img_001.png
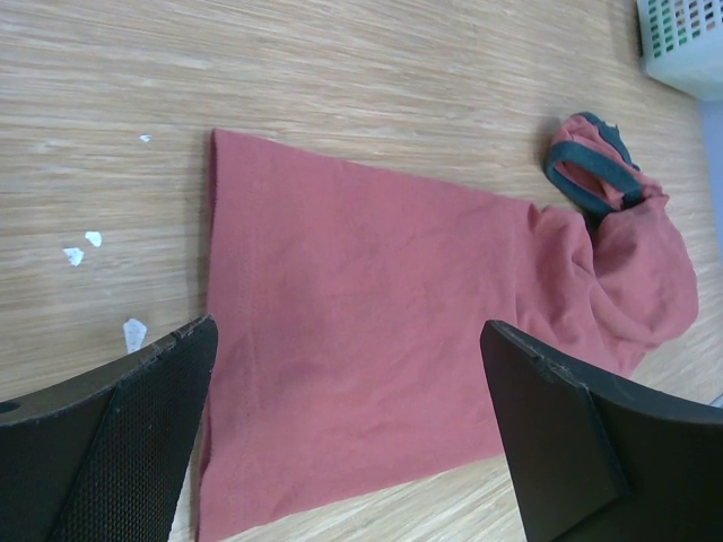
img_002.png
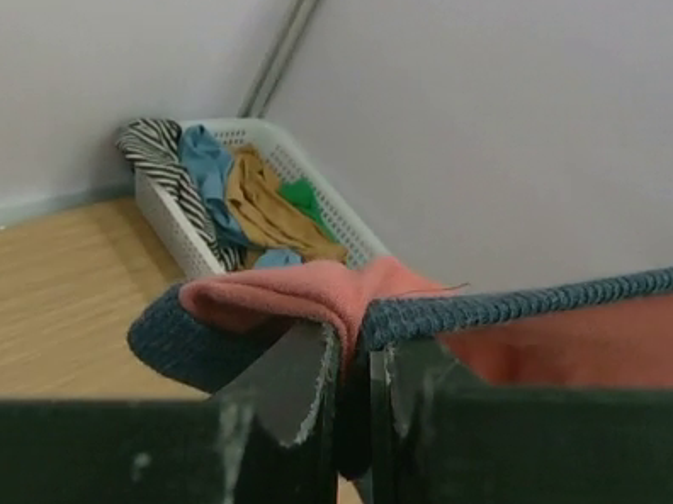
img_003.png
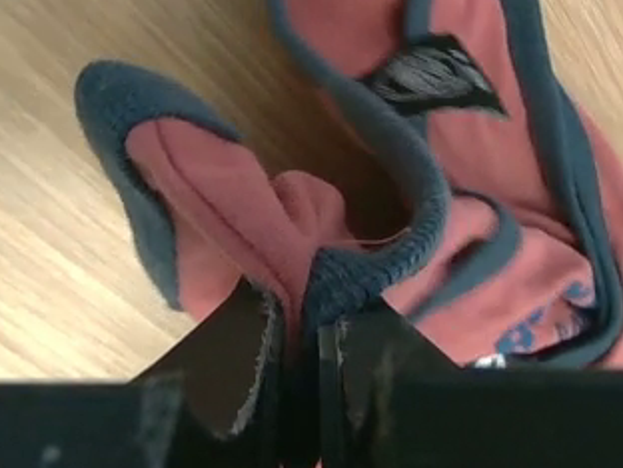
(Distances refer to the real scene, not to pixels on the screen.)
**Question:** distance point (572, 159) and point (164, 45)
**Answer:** 17.7 centimetres

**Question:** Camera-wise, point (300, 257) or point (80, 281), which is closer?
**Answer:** Point (300, 257)

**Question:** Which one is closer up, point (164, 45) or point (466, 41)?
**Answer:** Point (164, 45)

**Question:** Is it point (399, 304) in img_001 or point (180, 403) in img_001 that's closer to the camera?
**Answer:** Point (180, 403) in img_001

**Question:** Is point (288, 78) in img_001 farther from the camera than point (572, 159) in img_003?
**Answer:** No

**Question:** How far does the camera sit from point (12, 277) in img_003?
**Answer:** 25.4 centimetres

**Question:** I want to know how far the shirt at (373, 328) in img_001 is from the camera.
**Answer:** 26.6 centimetres

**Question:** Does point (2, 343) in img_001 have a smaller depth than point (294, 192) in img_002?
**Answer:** Yes

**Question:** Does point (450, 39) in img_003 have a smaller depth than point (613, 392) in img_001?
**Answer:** No

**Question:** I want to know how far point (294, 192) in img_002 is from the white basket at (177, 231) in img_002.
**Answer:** 21.4 centimetres

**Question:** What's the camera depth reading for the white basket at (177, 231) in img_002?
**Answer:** 82.2 centimetres

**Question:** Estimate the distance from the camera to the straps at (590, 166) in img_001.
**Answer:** 37.0 centimetres

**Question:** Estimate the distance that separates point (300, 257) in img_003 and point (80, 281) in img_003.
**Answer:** 15.6 centimetres

